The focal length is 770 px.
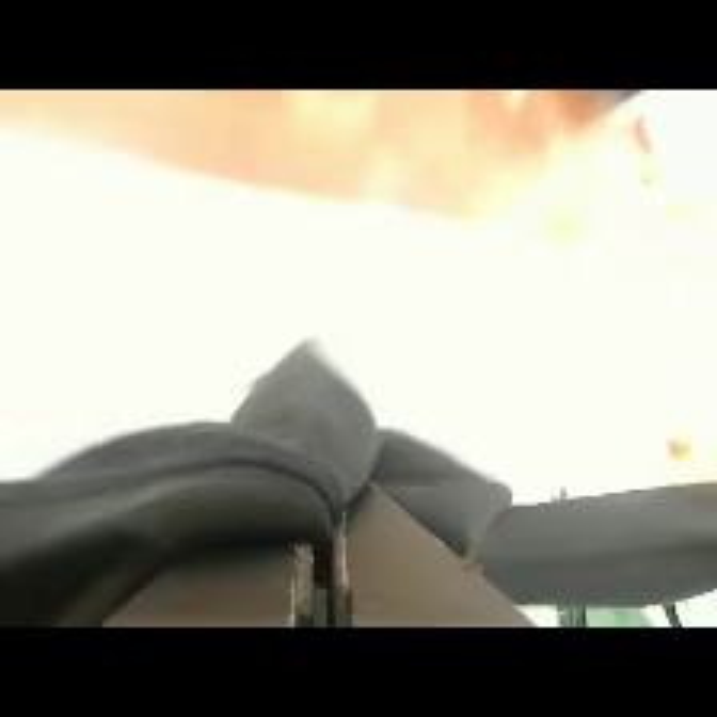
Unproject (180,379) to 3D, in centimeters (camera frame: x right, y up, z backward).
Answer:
(-12.7, -0.7, -63.7)

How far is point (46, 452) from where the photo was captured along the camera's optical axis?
52.5 centimetres

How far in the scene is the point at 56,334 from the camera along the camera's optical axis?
582 mm

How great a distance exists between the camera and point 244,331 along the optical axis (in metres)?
0.706

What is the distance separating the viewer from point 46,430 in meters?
0.532

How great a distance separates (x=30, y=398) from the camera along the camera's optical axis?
53.4cm

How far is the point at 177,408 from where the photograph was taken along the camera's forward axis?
621 mm

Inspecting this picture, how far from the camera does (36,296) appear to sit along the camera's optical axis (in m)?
0.576

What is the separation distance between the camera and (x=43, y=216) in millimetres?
599

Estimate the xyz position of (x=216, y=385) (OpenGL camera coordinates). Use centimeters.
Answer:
(-10.1, -1.3, -66.1)

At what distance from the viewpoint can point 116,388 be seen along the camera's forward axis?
0.589m
